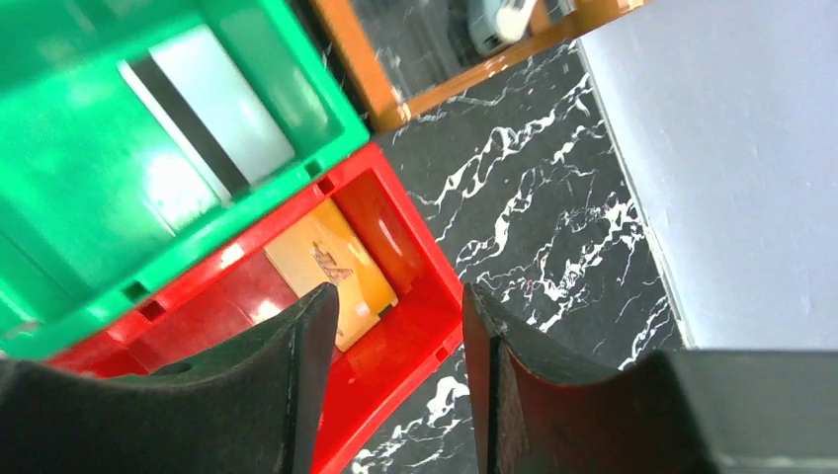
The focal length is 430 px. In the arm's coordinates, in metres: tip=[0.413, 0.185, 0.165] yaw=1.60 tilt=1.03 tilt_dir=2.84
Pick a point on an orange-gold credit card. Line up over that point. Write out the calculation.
Orange-gold credit card: at (318, 254)
Going straight down, the gripper lands at: (297, 282)
Gap right in the picture ≈ 0.014 m
Gap up in the picture ≈ 0.019 m
Picture right, in the arm's axes = (cos(yaw), sin(yaw)) = (cos(1.60), sin(1.60)) = (-0.029, 1.000)
Picture up, in the arm's axes = (-sin(yaw), cos(yaw)) = (-1.000, -0.029)
Move = gap right * picture right + gap up * picture up = 0.014 * (-0.029, 1.000) + 0.019 * (-1.000, -0.029) = (-0.019, 0.013) m
Target = tip + move = (0.413, 0.185) + (-0.019, 0.013) = (0.394, 0.198) m
Distance to move = sqrt((-0.019)^2 + 0.013^2) = 0.023 m
Lined up before moving (within 0.02 m)? 0.023 >= 0.02, so no
